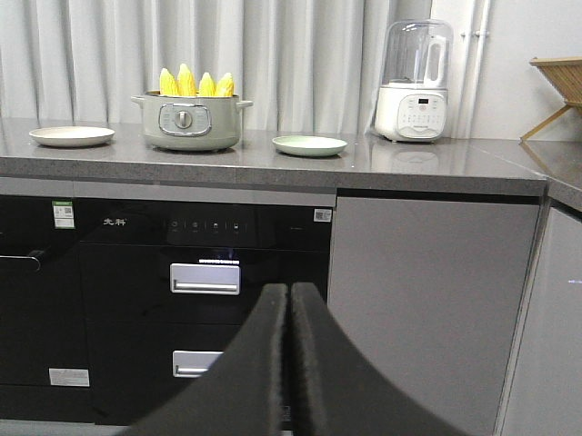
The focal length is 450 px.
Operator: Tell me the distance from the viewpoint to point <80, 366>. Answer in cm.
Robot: 115.6 cm
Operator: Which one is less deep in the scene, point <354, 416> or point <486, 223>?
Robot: point <354, 416>
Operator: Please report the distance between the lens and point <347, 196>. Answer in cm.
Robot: 102.4 cm
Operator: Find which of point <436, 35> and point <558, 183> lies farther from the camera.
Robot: point <436, 35>
